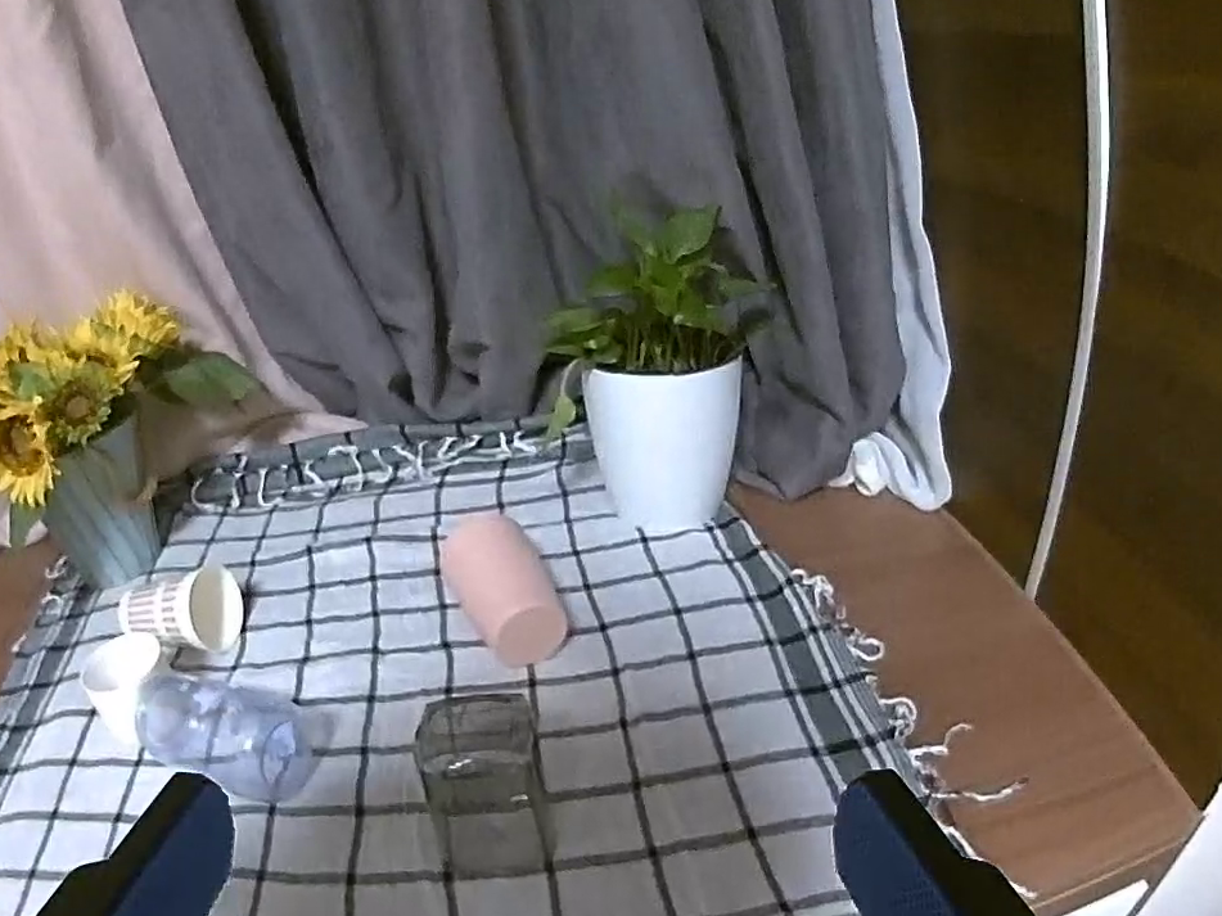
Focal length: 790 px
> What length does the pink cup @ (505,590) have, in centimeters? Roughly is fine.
Probably 13 centimeters.
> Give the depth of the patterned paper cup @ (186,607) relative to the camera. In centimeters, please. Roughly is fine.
It's about 59 centimeters away.
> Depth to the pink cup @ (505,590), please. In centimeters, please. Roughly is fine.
Roughly 57 centimeters from the viewpoint.
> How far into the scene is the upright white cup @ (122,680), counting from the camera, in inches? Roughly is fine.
That's 21 inches.
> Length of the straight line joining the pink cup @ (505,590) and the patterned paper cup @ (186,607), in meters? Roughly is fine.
It comes to 0.26 meters.
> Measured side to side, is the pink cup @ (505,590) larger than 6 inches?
No.
